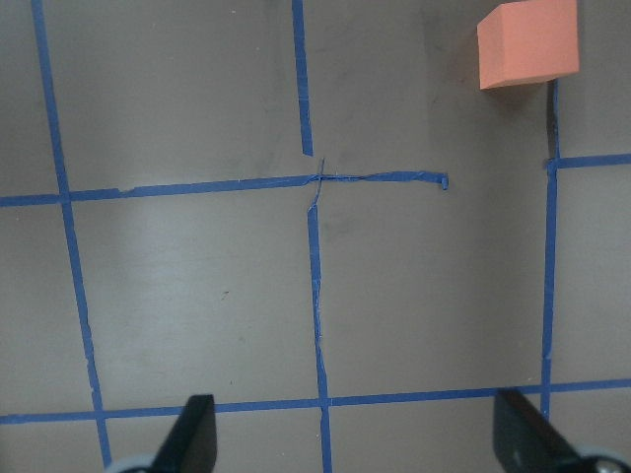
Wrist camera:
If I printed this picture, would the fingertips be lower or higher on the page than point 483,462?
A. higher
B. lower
A
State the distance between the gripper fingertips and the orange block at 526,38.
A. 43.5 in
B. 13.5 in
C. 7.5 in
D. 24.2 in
B
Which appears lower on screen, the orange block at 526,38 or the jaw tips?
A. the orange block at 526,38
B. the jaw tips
B
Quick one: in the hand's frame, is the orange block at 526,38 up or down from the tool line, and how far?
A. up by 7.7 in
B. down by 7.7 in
A
